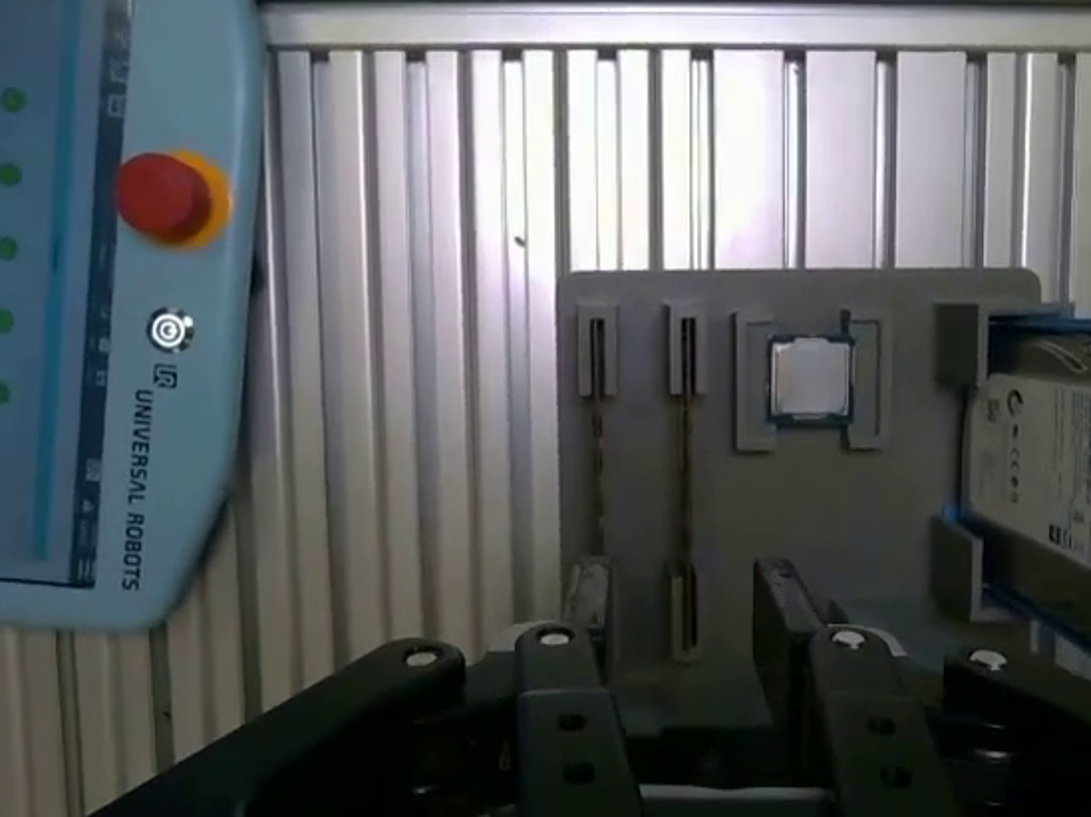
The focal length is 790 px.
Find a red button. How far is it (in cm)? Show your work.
Pixel: (163, 199)
Edges: (144, 233), (179, 162)
Size in the image = sqrt((179 - 144)^2 + (233 - 162)^2) = 79 px
Physical size: about 2.8 cm
Distance from the camera = focal length * physical size / size in the image = 790 * 2.8 / 79 = 28.0 cm
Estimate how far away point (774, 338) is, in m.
0.321
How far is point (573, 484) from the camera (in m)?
0.336
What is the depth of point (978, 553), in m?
0.305
